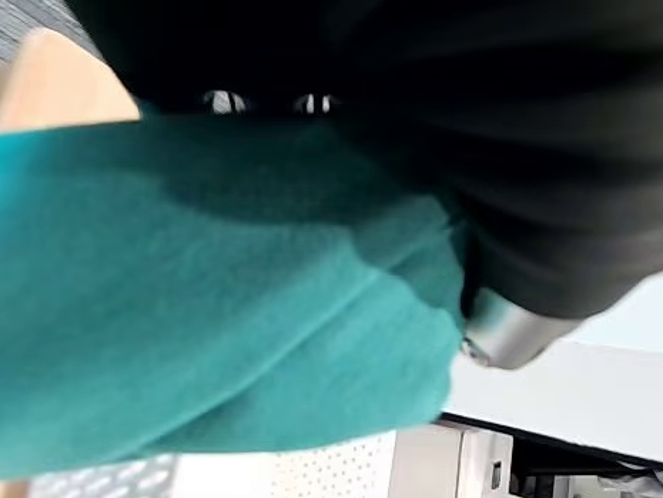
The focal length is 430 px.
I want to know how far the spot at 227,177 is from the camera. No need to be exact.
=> 3 in
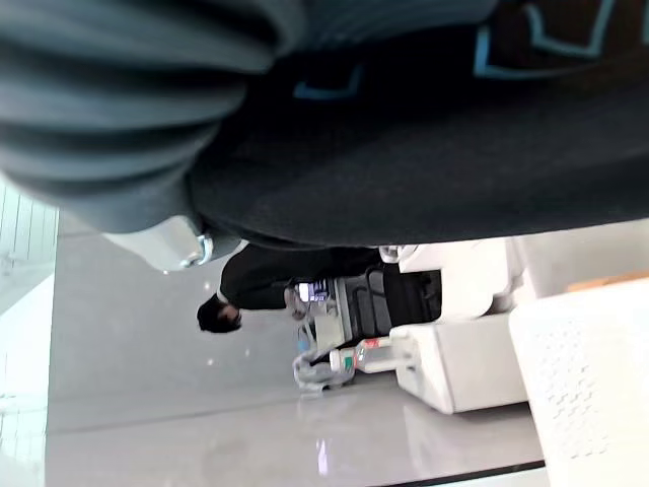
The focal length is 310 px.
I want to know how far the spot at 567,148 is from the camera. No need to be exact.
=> 4 in
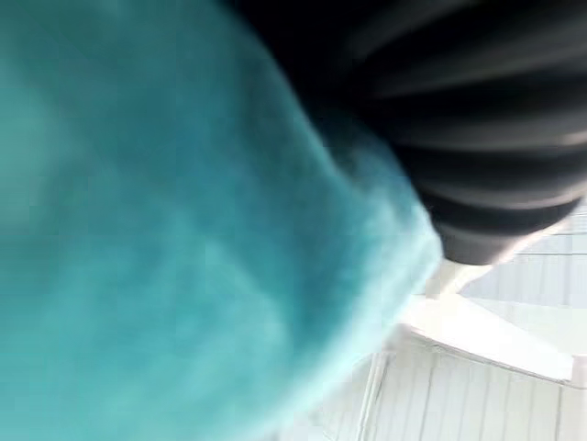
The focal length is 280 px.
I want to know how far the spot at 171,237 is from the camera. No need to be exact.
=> 3 in
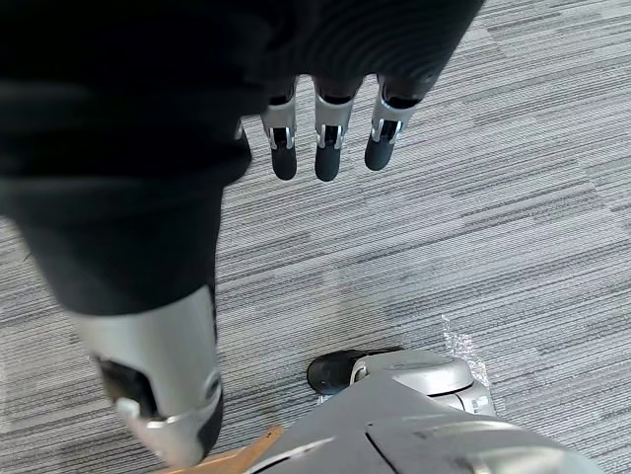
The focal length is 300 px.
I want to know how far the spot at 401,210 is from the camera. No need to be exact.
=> 25 in
